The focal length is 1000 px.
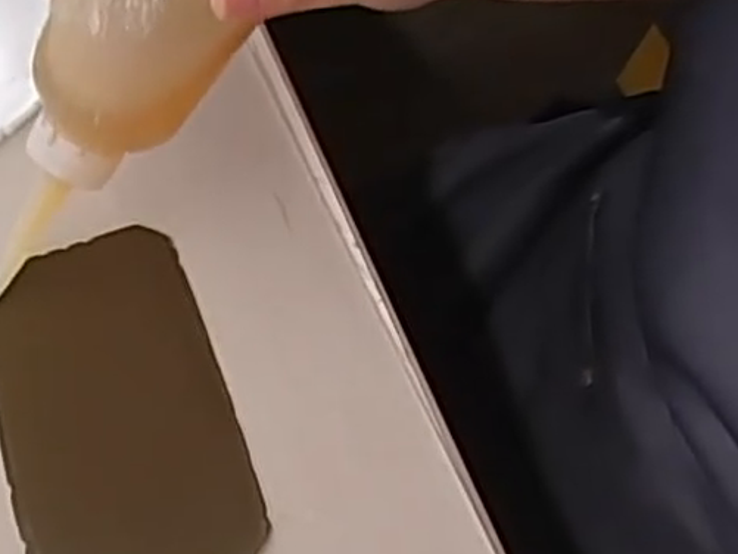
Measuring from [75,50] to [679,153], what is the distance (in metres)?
0.21

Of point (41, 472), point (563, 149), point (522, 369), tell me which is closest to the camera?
point (41, 472)

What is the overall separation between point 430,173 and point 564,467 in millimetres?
184

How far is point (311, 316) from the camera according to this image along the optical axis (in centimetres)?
35.1

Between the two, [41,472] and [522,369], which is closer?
[41,472]

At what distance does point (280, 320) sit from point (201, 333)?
0.03 metres

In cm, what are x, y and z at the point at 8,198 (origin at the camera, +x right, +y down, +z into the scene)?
(-13.2, -2.8, 35.1)

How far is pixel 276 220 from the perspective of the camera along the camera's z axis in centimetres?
36.1

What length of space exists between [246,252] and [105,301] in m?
0.05

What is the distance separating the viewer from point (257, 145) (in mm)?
366

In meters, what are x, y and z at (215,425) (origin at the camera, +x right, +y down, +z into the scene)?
(-0.052, 0.049, 0.334)

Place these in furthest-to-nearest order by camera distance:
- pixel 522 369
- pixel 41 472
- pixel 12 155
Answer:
pixel 522 369 > pixel 12 155 > pixel 41 472

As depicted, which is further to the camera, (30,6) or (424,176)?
(424,176)

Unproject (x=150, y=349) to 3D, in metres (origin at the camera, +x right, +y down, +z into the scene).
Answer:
(-0.075, 0.025, 0.339)

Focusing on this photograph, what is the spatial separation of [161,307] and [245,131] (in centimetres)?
7.3

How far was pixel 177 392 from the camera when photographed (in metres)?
0.34

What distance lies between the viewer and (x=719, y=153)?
0.34 meters

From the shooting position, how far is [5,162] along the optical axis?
1.167ft

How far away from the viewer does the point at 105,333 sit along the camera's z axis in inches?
13.34

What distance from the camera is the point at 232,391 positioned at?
0.34m

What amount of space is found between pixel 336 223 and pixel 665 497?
0.549 feet

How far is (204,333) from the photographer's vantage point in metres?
0.34

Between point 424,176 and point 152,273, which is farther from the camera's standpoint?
point 424,176
